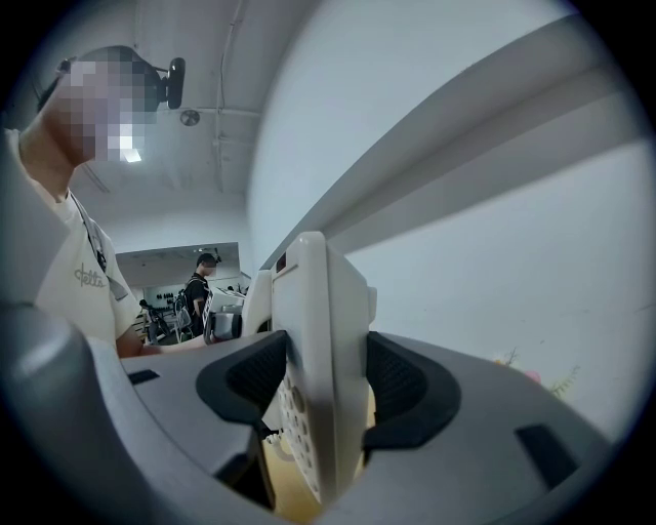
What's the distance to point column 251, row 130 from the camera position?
Somewhere near 56.3 in.
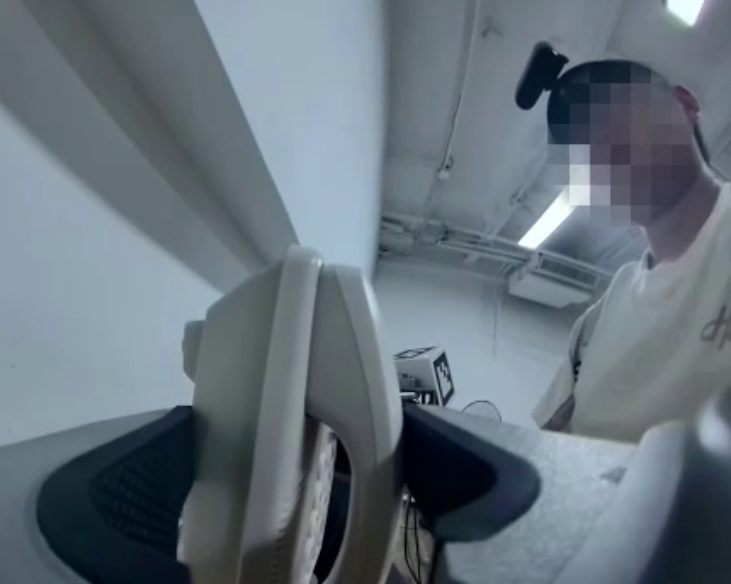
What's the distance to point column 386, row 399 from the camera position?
Somewhere near 2.7 in.
